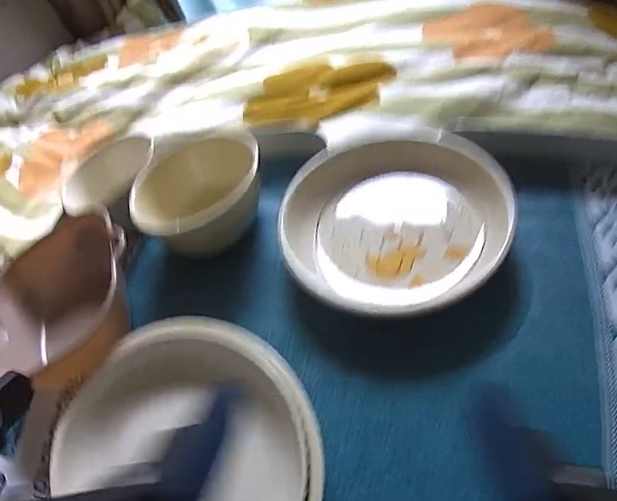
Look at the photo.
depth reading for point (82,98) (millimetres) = 916
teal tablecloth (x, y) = (422,364)
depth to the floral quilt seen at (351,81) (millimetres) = 741
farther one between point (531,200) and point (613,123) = point (613,123)
